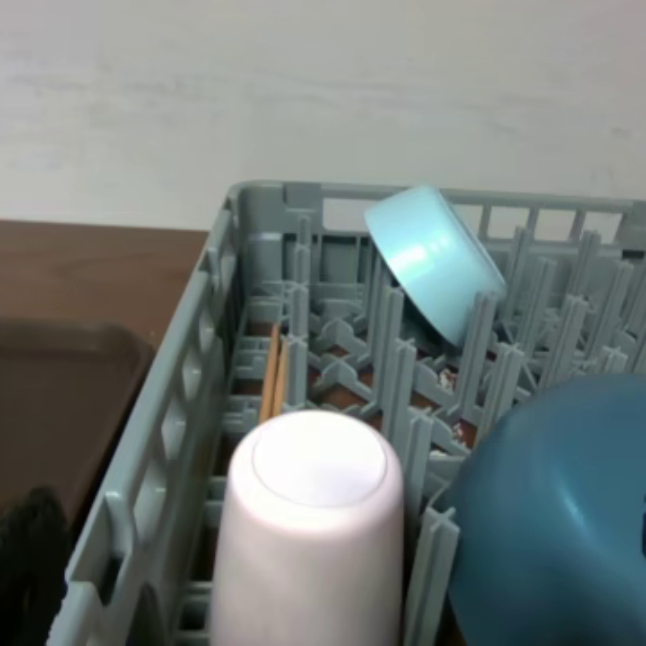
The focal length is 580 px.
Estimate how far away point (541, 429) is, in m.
0.225
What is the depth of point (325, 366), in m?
0.391
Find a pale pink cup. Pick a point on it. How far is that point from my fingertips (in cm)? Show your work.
Where the fingertips would meet: pixel (341, 534), depth ~ 9.5 cm
Pale pink cup: pixel (309, 546), depth ~ 16.8 cm
Ahead = object depth - fingertip depth = 16.8 - 9.5 = 7.3 cm
Right of the fingertips ~ -0.9 cm
Down from the fingertips ~ 3.1 cm
Total distance = sqrt(ahead**2 + right**2 + down**2) = sqrt(7.3**2 + (-0.9)**2 + 3.1**2) = 8.0 cm
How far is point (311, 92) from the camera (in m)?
0.547
